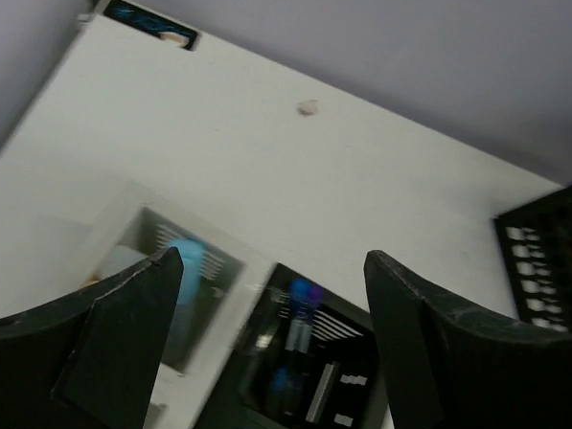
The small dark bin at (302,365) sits 272 millimetres from the camera.
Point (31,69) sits 392 millimetres from the camera.
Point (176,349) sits 227 millimetres from the camera.
